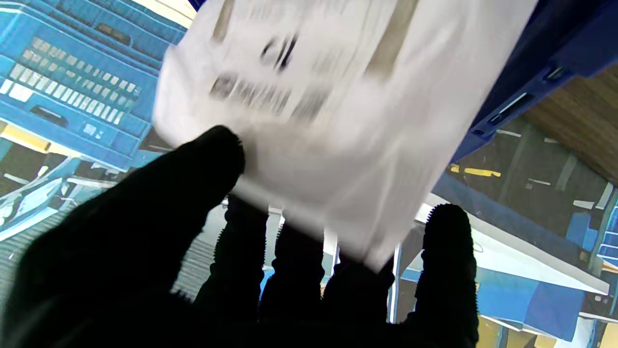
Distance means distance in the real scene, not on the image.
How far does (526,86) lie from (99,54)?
33.8 cm

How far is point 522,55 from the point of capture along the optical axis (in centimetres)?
10.4

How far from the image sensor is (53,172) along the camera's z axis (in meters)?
0.24

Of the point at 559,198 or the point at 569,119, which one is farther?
the point at 559,198

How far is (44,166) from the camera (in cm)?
23.9

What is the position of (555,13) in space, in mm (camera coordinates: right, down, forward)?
(86, -54, 85)

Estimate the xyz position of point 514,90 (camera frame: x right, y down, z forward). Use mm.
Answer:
(92, -37, 110)

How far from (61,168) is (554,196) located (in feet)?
2.02

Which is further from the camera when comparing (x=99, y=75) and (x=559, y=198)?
(x=559, y=198)

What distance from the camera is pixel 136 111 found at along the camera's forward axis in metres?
0.26

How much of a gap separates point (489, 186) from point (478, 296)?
0.15 m

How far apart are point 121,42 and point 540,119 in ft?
1.64

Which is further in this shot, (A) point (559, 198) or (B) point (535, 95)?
(A) point (559, 198)

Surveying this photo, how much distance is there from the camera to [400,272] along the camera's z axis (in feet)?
1.05

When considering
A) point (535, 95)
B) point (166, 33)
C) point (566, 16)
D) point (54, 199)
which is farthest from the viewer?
point (166, 33)

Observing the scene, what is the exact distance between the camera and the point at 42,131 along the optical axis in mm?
242

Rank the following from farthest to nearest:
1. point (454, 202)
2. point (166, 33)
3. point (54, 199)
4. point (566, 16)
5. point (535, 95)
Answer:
point (454, 202) → point (166, 33) → point (54, 199) → point (535, 95) → point (566, 16)

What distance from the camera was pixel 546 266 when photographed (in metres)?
0.36

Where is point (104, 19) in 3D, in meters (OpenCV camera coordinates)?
(-0.197, -0.163, 0.266)

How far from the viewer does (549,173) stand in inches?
15.05

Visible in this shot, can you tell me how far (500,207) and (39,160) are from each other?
0.54 m

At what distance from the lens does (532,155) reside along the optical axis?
378 mm

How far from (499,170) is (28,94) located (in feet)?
1.83
